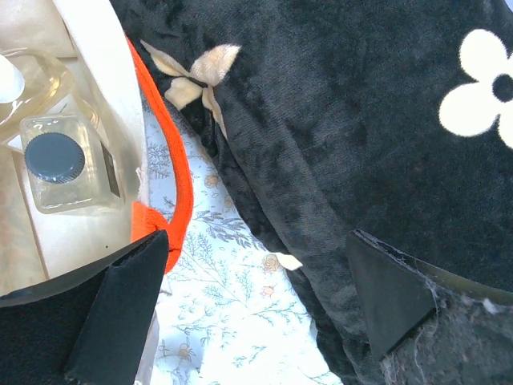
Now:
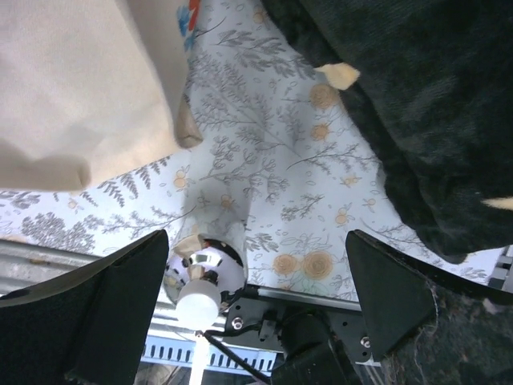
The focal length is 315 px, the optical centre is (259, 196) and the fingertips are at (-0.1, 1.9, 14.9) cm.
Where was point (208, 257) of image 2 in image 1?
out of view
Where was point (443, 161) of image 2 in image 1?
[359, 333]
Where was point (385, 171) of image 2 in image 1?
[317, 327]
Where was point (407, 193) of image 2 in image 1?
[334, 349]
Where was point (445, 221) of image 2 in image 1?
[362, 376]
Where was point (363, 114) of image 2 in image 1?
[303, 288]
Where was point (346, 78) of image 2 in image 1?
[293, 264]
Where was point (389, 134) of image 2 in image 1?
[321, 305]
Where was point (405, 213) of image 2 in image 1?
[333, 363]
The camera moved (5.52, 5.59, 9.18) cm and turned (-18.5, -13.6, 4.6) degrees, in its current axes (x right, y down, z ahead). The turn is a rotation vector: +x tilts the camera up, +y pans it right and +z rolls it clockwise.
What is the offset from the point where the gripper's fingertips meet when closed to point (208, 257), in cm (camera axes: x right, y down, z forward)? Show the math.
Same point in image 1: out of view, so can't triangulate
Estimated depth ~ 24.7 cm
Right of the camera = (x - centre x) * depth / focal length = (208 - 259) * 24.7 / 315 = -4.0 cm
Down from the camera = (y - centre y) * depth / focal length = (257 - 196) * 24.7 / 315 = 4.8 cm
Offset = (right, down, depth) - fingertips = (-4.0, 4.8, 24.7) - (-0.1, 1.9, 14.9) = (-3.9, 2.9, 9.8) cm
Would closing now pinch that exact spot? no
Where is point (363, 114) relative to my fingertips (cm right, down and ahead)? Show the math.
Same point in image 1: (303, 288)
Lens distortion: small
Corrected for the turn = (303, 288) rotated by (18.5, 13.6, -4.6) degrees = (384, 179)
Disparity in y = 179 - 114 = 65 px
Pixels from centre = 179 - 196 = -17 px
Depth = (focal length * move down - pixels from centre * move ahead) / disparity = (315 * 5.59 - (-17) * 9.18) / 65 = (1760.85 - (-156.06)) / 65 = 1916.91 / 65 = 29.5 cm
Right of the camera = (x - centre x) * depth / focal length = (363 - 259) * 29.5 / 315 = 9.7 cm
Down from the camera = (y - centre y) * depth / focal length = (114 - 196) * 29.5 / 315 = -7.7 cm
Offset = (right, down, depth) - fingertips = (9.7, -7.7, 29.5) - (-0.1, 1.9, 14.9) = (9.8, -9.6, 14.6) cm
Would closing now pinch that exact spot? no
